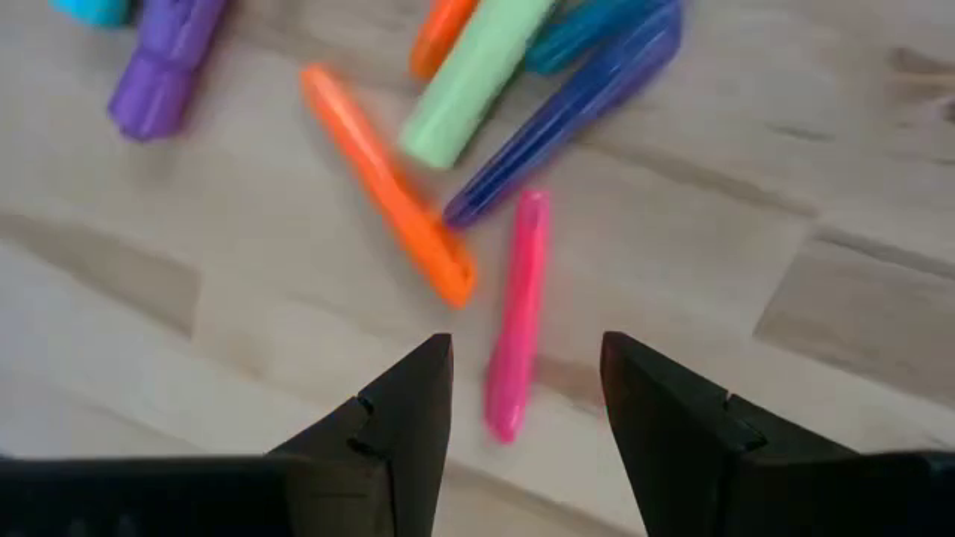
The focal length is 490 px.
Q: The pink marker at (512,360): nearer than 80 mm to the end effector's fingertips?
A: yep
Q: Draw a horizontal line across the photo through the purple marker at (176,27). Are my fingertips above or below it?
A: below
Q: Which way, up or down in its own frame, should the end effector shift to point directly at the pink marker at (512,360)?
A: down
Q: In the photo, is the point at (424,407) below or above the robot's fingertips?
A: below
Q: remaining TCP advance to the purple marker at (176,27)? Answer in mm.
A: 62 mm
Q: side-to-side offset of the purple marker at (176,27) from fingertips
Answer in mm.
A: left by 102 mm
